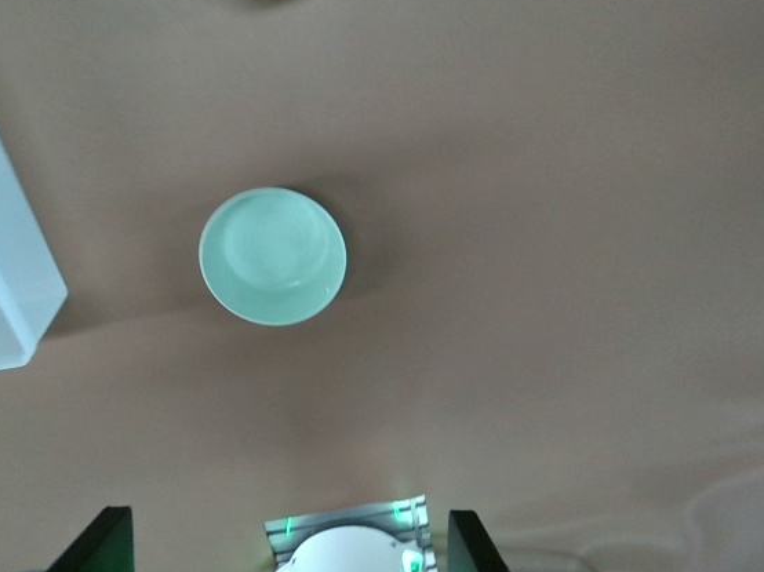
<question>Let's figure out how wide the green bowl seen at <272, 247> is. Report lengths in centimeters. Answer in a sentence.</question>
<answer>The width of the green bowl seen at <272, 247> is 12.5 cm.</answer>
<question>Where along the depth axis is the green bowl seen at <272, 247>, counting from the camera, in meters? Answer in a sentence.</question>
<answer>From the lens, the green bowl seen at <272, 247> is about 0.476 m away.</answer>
